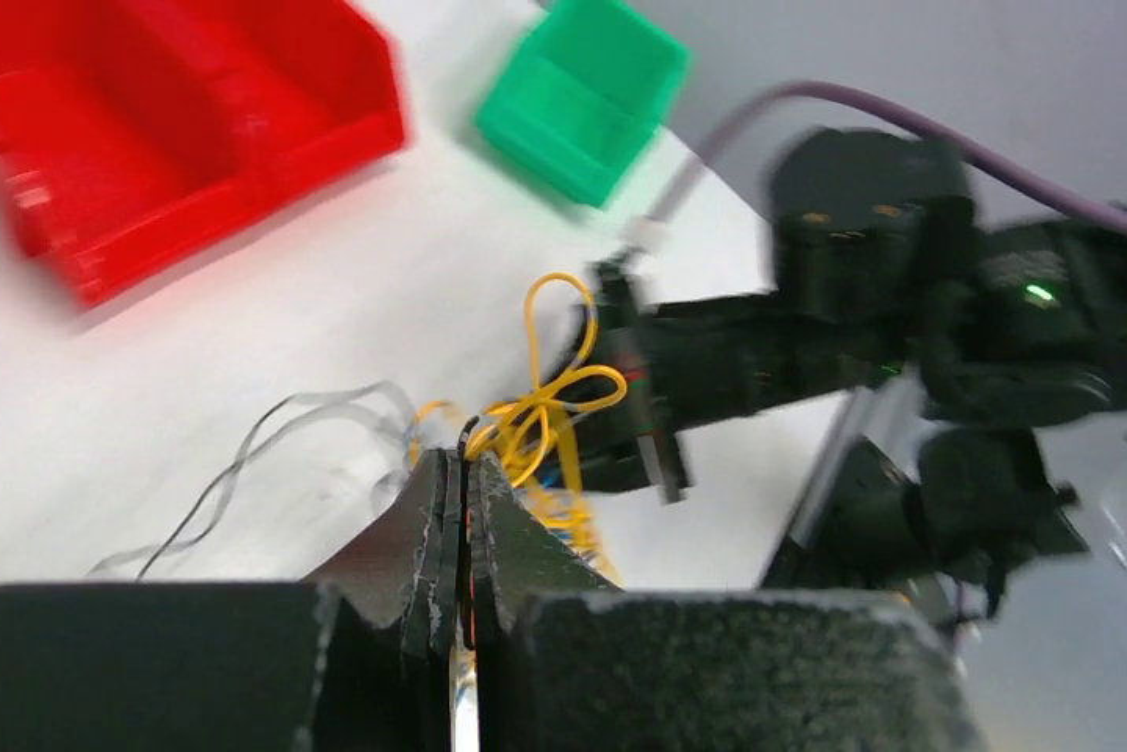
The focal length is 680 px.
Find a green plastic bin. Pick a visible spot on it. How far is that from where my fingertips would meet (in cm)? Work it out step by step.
Where the fingertips would meet: pixel (464, 464), depth ≈ 14.9 cm
Green plastic bin: pixel (573, 110), depth ≈ 59.8 cm
Forward = object depth - fingertip depth = 59.8 - 14.9 = 44.9 cm
Right of the fingertips ≈ 9.2 cm
Down from the fingertips ≈ -25.5 cm
Total distance = √(forward² + right² + down²) = √(44.9² + 9.2² + (-25.5)²) = 52.4 cm
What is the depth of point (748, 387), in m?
0.306
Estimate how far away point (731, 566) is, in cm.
44.2
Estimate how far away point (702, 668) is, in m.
0.031
